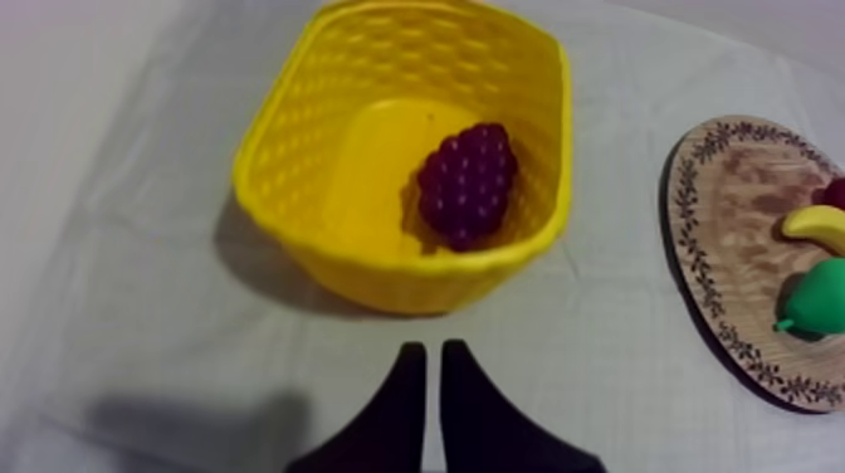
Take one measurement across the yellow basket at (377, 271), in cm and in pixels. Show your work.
True size ≈ 19.1 cm
Opposite edges: (234, 157), (571, 157)
Apparent size = 571 - 234 = 337 px
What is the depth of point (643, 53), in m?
0.486
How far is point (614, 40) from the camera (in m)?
0.495
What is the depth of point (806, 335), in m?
0.323
